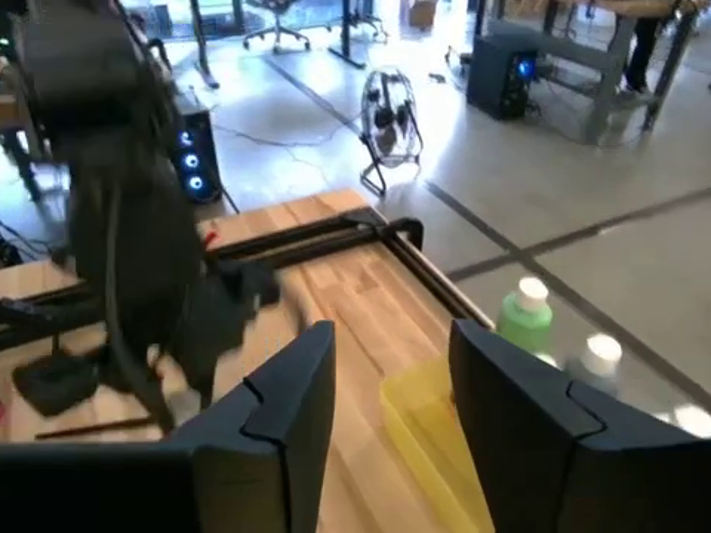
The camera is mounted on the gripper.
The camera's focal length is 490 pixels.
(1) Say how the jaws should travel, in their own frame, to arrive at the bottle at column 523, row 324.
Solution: 0.149 m to the right, 0.166 m down, 0.319 m forward
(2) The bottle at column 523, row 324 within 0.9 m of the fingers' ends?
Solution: Yes
